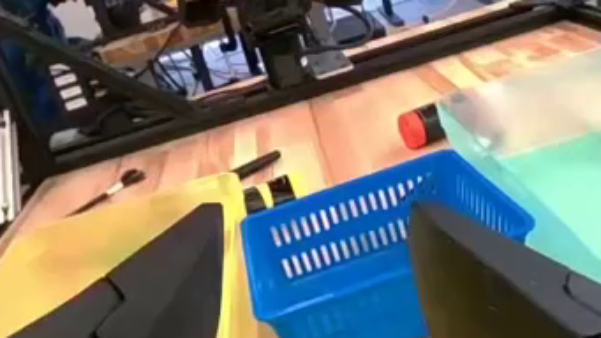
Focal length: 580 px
Q: What horizontal-and-vertical displacement aligns the gripper with the blue basket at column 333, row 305? I need it in centimeters.
A: right 2.0 centimeters / down 12.6 centimeters
Q: The yellow tray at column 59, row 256: how far in front of the fingers, along the direction the hand points? I need it in centimeters.
A: 30.2 centimeters
Q: What left-right shift would put the TCP in line with the yellow tray? I need it in centimeters.
A: left 18.4 centimeters
Q: Vertically, in the gripper's view, how far is the yellow tray from the jaws' center line? I need it in centimeters.
A: down 19.7 centimeters
